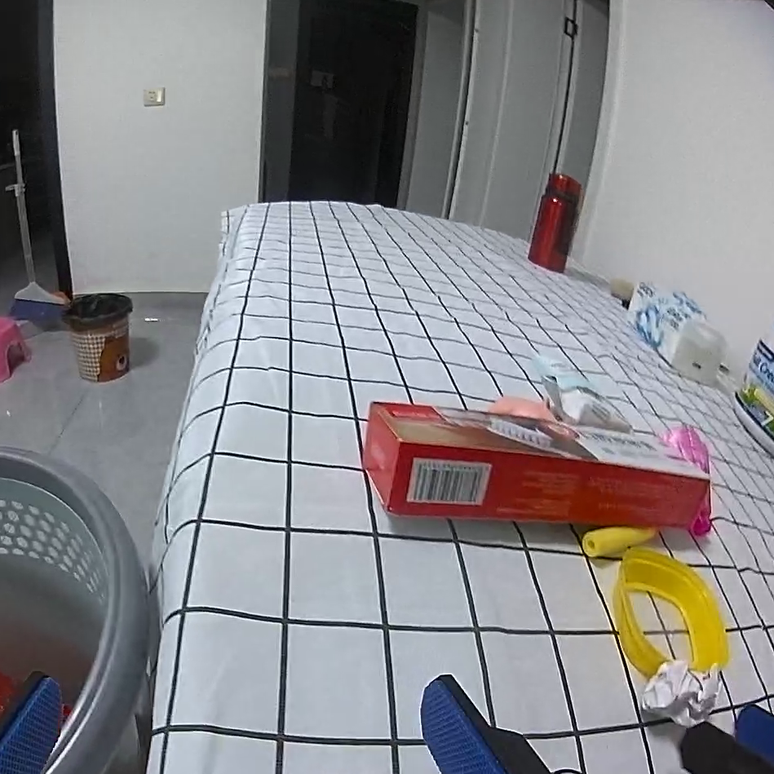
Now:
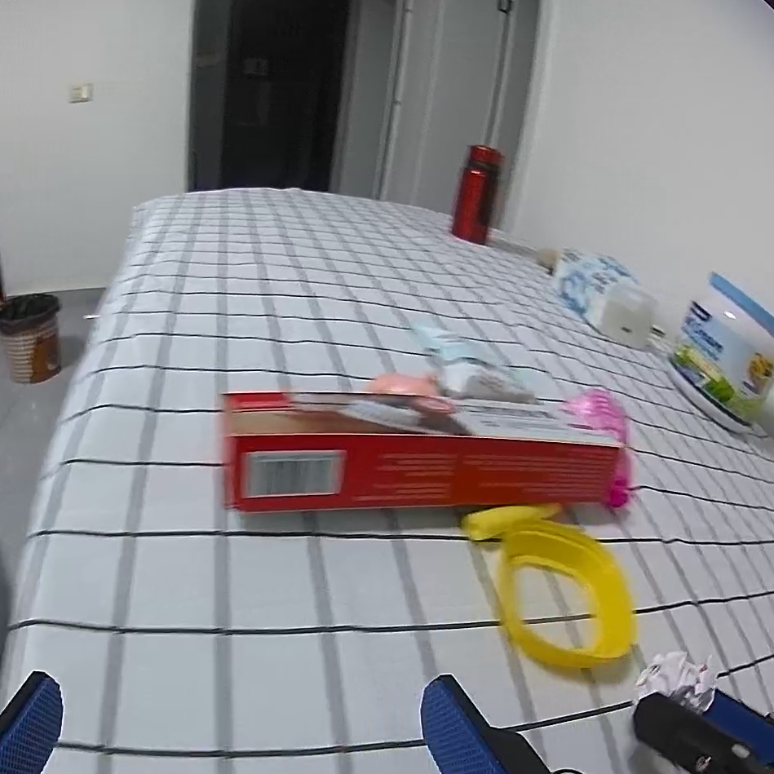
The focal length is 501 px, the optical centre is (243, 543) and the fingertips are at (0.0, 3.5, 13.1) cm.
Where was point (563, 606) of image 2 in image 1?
[661, 620]
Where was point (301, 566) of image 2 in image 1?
[448, 570]
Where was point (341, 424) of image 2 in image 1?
[489, 439]
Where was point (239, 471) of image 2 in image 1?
[401, 476]
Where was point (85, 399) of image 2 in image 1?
[215, 395]
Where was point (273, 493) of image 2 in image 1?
[429, 499]
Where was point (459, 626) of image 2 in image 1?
[584, 633]
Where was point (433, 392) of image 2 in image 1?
[551, 417]
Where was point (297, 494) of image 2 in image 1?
[449, 502]
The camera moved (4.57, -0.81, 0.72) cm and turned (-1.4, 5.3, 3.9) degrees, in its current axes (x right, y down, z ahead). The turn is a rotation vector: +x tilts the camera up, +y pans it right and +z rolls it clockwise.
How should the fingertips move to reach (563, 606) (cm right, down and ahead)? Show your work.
Match in image 1: (661, 620)
Lens distortion: too large to triangulate
Depth by eye ≈ 19.6 cm
Right of the camera ≈ 14.8 cm
Down from the camera ≈ 2.9 cm
From the fingertips = (right, down, depth) − fingertips = (14.8, 2.9, 19.6) − (0.0, 3.5, 13.1) = (14.8, -0.6, 6.5) cm
Between the fingers? no
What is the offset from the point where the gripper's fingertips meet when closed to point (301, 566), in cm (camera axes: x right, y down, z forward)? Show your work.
Match in image 1: (448, 570)
Lens distortion: too large to triangulate
Depth by eye ≈ 20.4 cm
Right of the camera = (x − centre x) × depth ÷ focal length = (301 − 243) × 20.4 ÷ 501 = 2.4 cm
Down from the camera = (y − centre y) × depth ÷ focal length = (566 − 543) × 20.4 ÷ 501 = 0.9 cm
From the fingertips = (right, down, depth) − fingertips = (2.4, 0.9, 20.4) − (0.0, 3.5, 13.1) = (2.4, -2.6, 7.3) cm
Between the fingers? no
